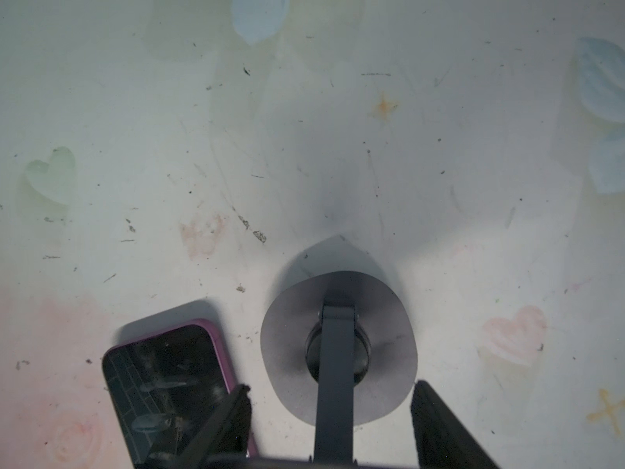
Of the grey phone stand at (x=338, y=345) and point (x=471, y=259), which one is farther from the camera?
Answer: point (x=471, y=259)
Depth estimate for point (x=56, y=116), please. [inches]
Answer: 6.9
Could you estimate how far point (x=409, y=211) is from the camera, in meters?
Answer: 0.153
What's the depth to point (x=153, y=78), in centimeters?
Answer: 17.0
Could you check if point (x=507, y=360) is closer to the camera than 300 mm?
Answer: Yep.
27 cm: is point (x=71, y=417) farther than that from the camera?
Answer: Nope.
